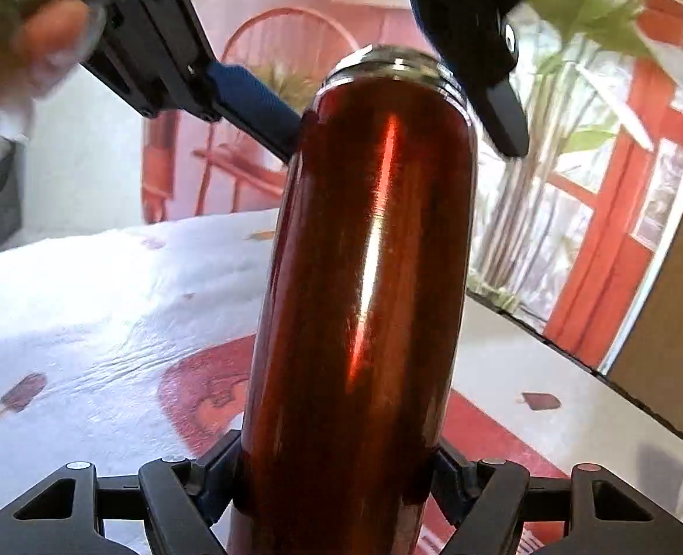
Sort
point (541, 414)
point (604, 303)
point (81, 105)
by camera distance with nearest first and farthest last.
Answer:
point (541, 414), point (604, 303), point (81, 105)

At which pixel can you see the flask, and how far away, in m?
(361, 290), 0.093 m

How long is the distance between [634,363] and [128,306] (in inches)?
21.99

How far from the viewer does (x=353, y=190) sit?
97 millimetres

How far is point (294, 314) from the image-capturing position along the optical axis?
9.6cm

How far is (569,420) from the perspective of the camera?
0.912 feet

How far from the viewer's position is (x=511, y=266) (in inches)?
21.91

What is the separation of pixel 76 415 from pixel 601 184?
22.02 inches

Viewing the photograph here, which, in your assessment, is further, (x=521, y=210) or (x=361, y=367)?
(x=521, y=210)

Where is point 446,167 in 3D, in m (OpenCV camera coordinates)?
(0.025, -0.027, 0.100)

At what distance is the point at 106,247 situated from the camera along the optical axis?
0.410m

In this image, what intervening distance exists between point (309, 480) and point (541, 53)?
1.812 ft

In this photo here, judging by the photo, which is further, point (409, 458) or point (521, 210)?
point (521, 210)

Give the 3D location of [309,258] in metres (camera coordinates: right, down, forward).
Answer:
(-0.007, -0.004, 0.098)

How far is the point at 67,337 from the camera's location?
0.918 ft

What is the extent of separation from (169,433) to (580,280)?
1.605 ft

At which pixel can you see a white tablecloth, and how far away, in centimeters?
[63,337], 27.9 centimeters

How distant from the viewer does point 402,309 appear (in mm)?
94

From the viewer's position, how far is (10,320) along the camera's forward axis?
284mm
